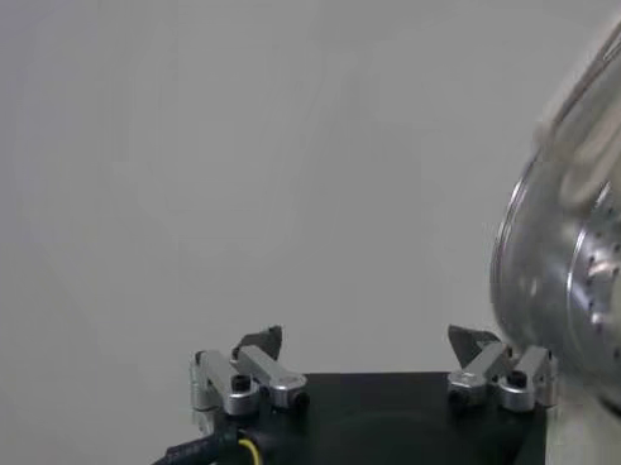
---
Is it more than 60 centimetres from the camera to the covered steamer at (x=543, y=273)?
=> nope
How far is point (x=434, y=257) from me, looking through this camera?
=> 60.3 centimetres
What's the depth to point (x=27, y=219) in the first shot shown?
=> 68.0 centimetres
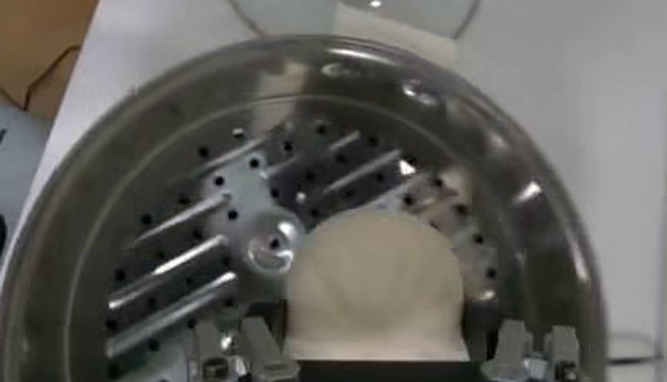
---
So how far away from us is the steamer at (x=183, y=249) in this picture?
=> 32.3 centimetres
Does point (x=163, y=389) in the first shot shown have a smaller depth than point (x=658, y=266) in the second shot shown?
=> nope
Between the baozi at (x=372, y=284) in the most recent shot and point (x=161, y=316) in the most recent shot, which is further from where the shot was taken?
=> point (x=161, y=316) in the most recent shot
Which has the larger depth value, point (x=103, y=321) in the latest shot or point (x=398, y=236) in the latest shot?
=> point (x=103, y=321) in the latest shot
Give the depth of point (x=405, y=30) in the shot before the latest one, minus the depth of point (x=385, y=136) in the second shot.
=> 20.3 centimetres
